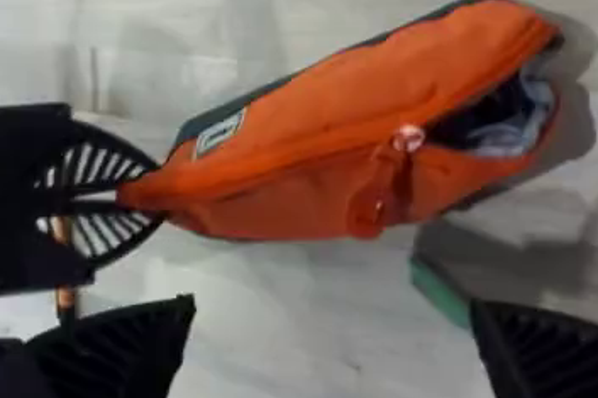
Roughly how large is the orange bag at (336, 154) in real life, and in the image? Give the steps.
Physical span ~ 19.2 cm
Edges: (177, 223), (529, 72)
Span in the image = sqrt((529 - 177)**2 + (223 - 72)**2) = 383 px
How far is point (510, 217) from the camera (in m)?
0.305
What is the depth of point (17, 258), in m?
0.287
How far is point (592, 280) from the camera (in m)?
0.290
